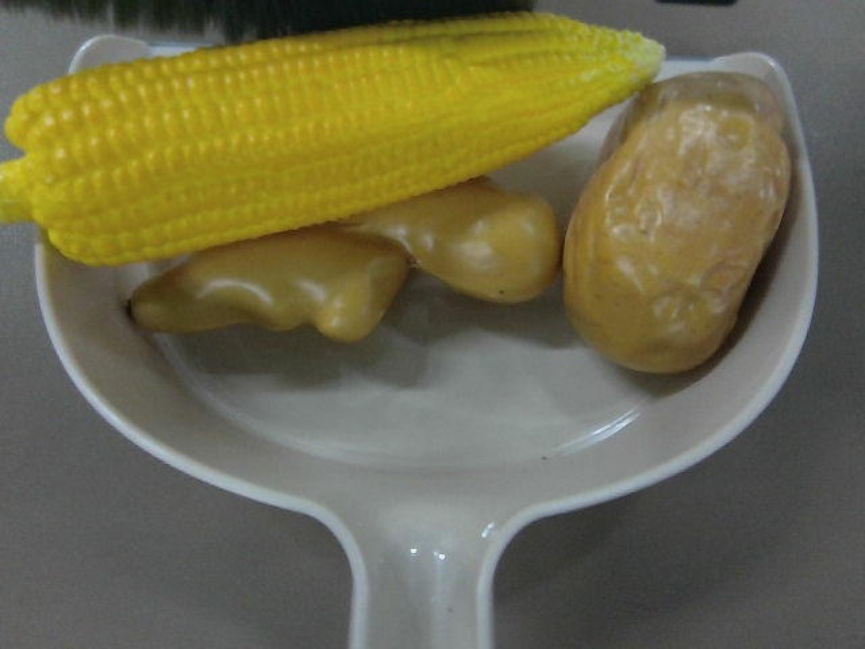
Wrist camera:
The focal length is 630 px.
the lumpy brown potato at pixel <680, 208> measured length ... 9.0 centimetres
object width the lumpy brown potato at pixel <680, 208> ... 5.2 centimetres
